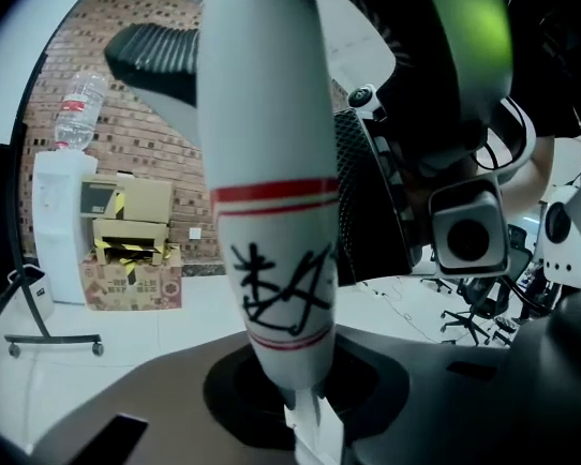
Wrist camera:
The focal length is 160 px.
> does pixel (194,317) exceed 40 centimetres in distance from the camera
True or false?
True
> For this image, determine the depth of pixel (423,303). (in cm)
165.2 centimetres.
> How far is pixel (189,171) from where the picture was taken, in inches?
The depth is 42.8 inches.
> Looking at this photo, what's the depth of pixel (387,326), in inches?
45.4 inches or so.
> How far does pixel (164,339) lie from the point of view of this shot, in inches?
It's 25.7 inches away.
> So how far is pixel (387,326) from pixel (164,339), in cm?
Somewhere around 162.5 centimetres.
